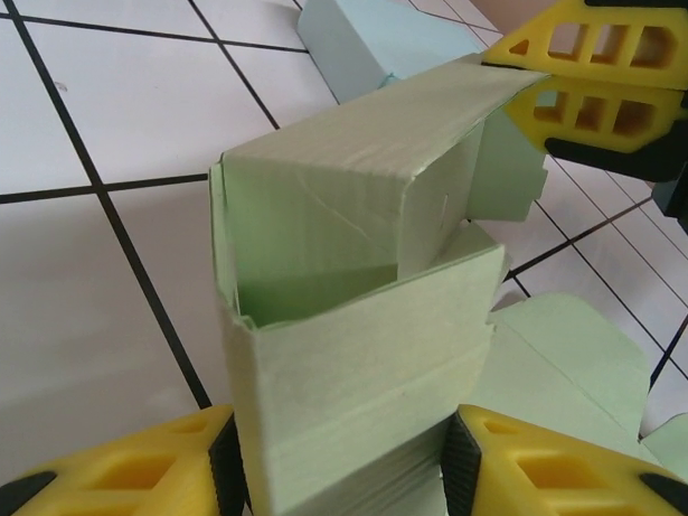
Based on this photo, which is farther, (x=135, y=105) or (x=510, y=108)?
(x=135, y=105)

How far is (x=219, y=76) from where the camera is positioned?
241 millimetres

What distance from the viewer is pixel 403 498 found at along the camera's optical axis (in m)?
0.09

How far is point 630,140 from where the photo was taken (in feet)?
0.44

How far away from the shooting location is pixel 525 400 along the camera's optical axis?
205mm

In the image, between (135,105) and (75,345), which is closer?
(75,345)

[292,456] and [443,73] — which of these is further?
[443,73]

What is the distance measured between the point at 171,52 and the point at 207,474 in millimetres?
228

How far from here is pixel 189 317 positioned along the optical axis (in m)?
0.15

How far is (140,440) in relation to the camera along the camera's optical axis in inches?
2.90

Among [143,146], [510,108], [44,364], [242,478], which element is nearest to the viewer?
[242,478]

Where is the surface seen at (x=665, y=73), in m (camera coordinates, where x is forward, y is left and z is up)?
(0.123, -0.089, 0.051)

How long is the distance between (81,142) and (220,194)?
0.431 ft

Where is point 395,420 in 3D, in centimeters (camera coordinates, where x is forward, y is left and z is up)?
(7.2, -0.8, -2.6)

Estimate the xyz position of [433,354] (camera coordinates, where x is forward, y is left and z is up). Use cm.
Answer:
(6.9, -1.4, -1.5)

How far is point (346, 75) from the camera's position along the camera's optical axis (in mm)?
277

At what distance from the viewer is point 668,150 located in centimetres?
13.0

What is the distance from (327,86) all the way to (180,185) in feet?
0.48

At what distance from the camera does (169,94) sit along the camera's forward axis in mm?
213

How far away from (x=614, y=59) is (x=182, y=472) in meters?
0.15

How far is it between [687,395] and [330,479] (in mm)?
319

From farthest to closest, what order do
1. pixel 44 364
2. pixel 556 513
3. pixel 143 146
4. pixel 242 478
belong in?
1. pixel 143 146
2. pixel 44 364
3. pixel 242 478
4. pixel 556 513

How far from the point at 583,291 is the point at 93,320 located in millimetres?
292
